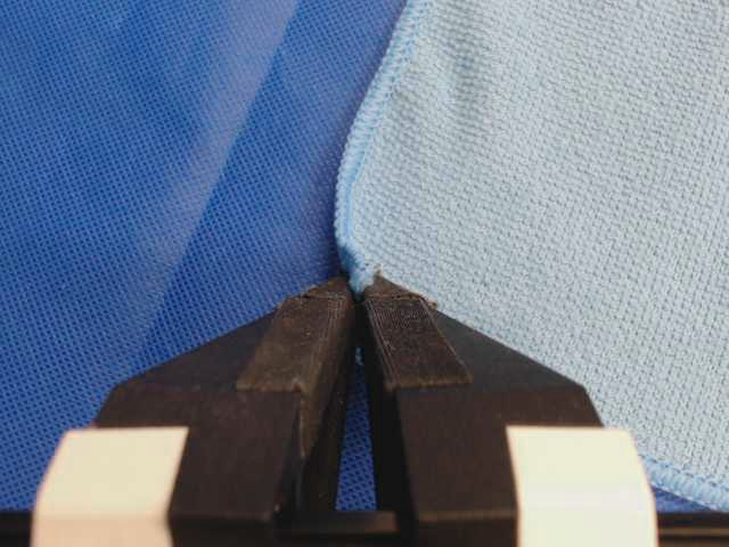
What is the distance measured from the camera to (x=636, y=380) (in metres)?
0.162

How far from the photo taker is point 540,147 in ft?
0.557

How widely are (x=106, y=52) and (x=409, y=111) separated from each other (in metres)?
0.071

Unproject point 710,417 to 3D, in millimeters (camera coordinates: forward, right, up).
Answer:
(161, 80, -33)

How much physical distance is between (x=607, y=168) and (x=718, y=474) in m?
0.072

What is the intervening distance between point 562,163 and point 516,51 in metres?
0.028

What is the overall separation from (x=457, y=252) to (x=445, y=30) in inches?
2.13

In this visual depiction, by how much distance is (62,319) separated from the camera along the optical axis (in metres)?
0.154

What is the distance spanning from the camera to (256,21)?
0.546ft

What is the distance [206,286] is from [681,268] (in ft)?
0.352

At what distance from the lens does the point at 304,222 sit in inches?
6.15

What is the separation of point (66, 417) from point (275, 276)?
0.052 meters

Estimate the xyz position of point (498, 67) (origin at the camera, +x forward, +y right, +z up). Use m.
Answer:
(0.161, 0.033, 0.045)

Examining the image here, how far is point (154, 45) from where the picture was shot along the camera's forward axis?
0.166 m

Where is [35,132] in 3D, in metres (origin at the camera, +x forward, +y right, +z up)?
(0.163, -0.071, 0.031)

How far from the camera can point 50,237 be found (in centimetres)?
15.7

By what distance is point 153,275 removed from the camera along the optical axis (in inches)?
6.11

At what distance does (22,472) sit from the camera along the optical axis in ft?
0.483
